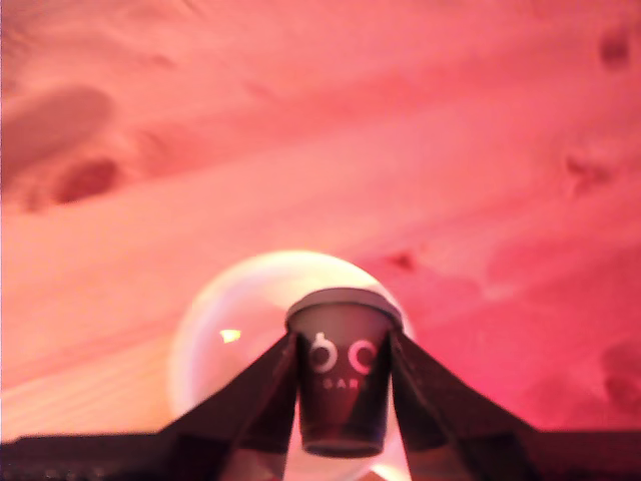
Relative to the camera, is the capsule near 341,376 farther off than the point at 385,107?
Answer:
No.
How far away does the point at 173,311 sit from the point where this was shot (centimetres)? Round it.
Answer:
23 centimetres.
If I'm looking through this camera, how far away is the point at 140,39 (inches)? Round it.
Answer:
12 inches.
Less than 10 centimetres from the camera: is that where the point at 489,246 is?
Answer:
No.
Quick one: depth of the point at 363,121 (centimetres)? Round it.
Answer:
30 centimetres.
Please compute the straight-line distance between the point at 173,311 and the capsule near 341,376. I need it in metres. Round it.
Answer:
0.15 metres.
